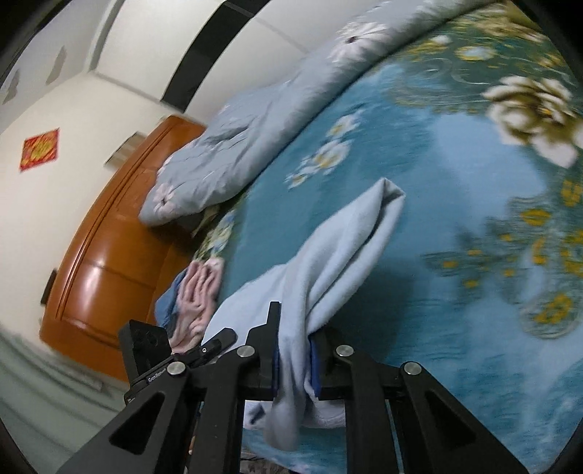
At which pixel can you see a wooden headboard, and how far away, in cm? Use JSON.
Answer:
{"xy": [109, 255], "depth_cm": 73.8}

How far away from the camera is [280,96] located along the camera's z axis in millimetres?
669

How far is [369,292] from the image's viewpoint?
0.677 feet

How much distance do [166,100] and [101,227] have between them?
141.0 centimetres

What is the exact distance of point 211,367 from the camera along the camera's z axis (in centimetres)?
7.2

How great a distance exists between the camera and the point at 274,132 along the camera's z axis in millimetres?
574

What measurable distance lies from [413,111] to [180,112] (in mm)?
2034

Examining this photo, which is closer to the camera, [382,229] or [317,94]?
[382,229]

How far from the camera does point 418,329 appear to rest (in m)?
0.151

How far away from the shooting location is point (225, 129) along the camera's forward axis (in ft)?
2.953

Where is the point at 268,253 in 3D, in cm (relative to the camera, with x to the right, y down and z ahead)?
(-4.1, 0.3, 41.9)

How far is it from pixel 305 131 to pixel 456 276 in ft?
1.715

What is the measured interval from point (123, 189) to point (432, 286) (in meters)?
1.288

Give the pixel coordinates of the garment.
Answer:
(339, 248)

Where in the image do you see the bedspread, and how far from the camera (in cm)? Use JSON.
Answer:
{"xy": [437, 182], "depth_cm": 18.2}

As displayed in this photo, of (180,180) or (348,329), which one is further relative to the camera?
(180,180)

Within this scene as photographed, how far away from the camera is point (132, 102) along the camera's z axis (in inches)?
48.46

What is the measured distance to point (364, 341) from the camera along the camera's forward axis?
0.187 meters

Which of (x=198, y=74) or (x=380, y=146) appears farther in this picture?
(x=198, y=74)

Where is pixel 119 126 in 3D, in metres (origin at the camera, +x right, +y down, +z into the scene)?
(-1.283, -0.934, 1.105)
